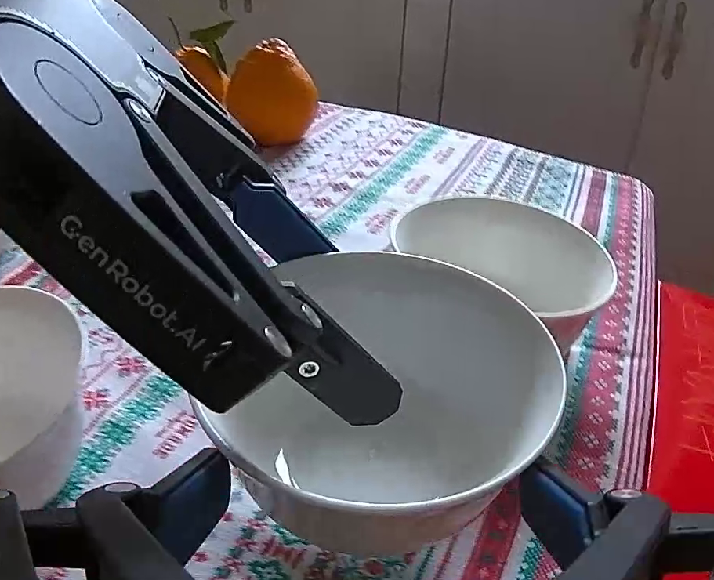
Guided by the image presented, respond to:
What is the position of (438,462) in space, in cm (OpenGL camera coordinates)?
(2.4, -5.2, -16.9)

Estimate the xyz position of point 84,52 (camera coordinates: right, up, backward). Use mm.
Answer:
(-62, 54, -114)

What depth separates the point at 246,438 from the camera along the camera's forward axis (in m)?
0.152

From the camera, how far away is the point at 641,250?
1.283 feet

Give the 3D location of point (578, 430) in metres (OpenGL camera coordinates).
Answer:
(0.101, -0.063, -0.247)

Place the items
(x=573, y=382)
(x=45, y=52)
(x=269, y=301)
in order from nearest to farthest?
(x=45, y=52), (x=269, y=301), (x=573, y=382)

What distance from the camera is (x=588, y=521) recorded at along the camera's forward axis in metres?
0.097

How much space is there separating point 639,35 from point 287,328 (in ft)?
3.321

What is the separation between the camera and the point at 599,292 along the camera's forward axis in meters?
0.260

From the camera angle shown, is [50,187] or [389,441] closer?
[50,187]

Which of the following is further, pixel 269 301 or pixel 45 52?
pixel 269 301

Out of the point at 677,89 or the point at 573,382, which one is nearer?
the point at 573,382

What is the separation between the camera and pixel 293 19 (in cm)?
110.1

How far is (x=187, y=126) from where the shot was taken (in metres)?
0.174

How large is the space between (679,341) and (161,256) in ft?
1.075

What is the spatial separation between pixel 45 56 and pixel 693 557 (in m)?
0.150

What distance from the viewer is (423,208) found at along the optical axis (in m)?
0.307

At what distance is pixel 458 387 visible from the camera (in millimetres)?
175

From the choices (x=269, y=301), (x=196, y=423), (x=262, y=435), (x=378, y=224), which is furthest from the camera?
(x=378, y=224)

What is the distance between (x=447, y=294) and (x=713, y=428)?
0.631 ft

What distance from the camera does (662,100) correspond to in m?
0.914

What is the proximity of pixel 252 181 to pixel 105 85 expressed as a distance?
8.2cm

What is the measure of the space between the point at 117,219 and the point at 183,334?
2.5 centimetres
